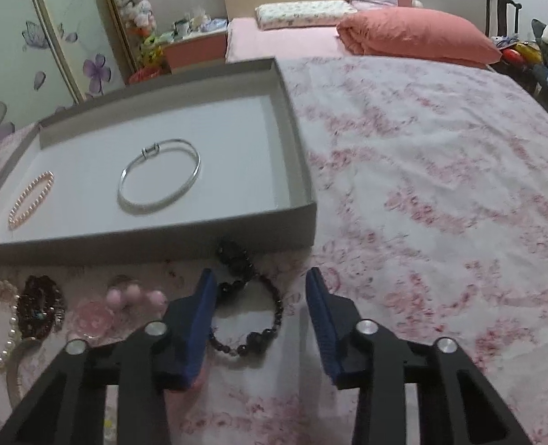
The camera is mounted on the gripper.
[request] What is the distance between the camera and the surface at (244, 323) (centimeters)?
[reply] 13 cm
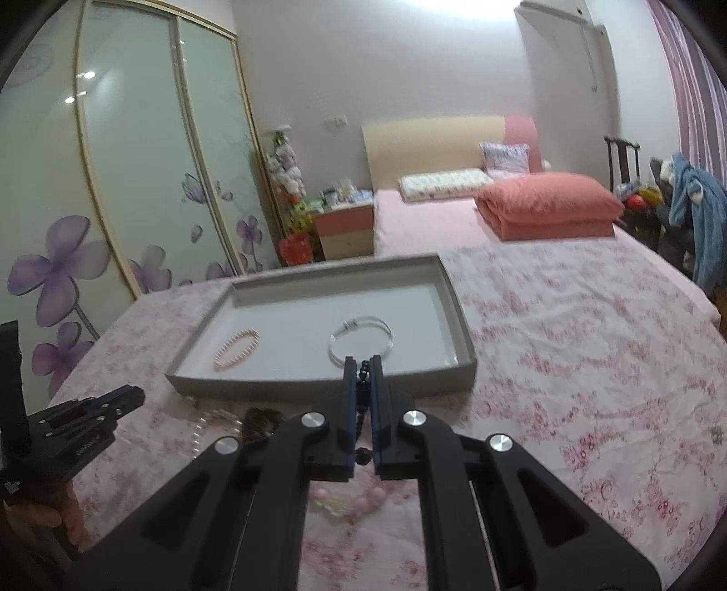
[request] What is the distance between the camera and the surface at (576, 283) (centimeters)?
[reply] 31 cm
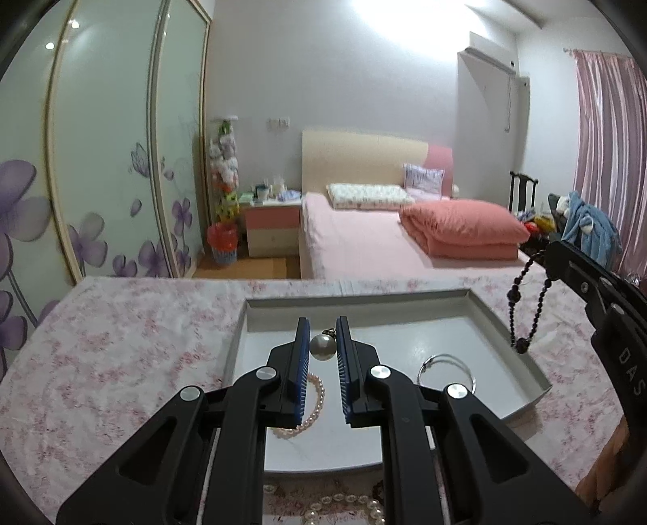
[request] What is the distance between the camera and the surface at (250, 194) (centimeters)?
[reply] 205 cm
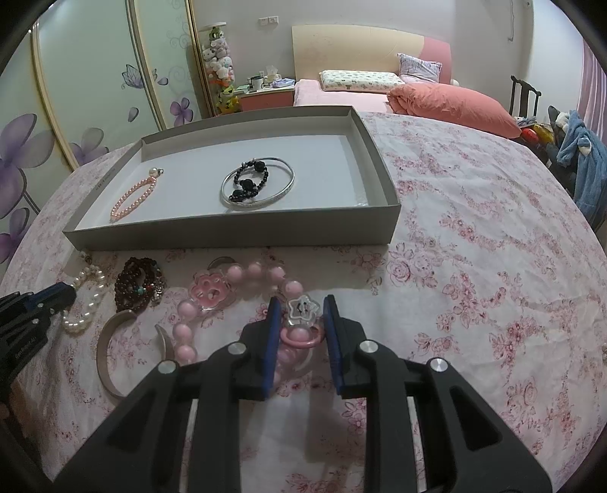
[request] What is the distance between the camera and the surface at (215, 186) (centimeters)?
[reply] 22 cm
